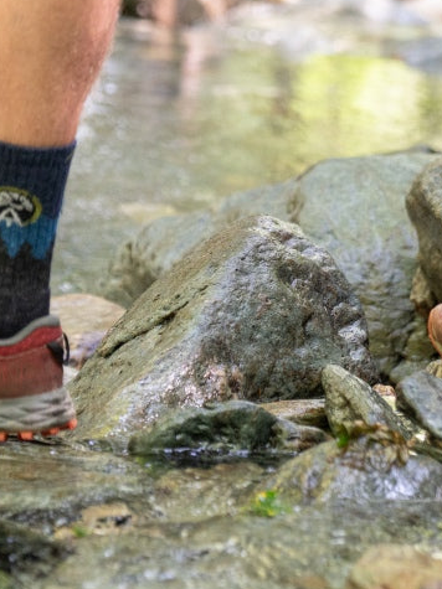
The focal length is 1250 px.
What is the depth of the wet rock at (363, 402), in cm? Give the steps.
Edge pixels: (326, 415), (397, 415)
Physical size ~ 11.6 cm
Size in the image = 397 - 326 = 71 px
Distance = focal length * physical size / size in the image = 1250 * 11.6 / 71 = 204.2 cm
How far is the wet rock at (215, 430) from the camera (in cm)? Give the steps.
Edge pixels: (127, 444), (327, 434)
Physical size ~ 33.0 cm
Size in the image = sqrt((327 - 127)**2 + (444 - 434)**2) = 200 px
Distance = focal length * physical size / size in the image = 1250 * 33.0 / 200 = 206.2 cm
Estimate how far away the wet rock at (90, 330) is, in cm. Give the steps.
Edge pixels: (76, 293), (76, 369)
Physical size ~ 19.8 cm
Size in the image = 369 - 293 = 76 px
Distance = focal length * physical size / size in the image = 1250 * 19.8 / 76 = 325.7 cm
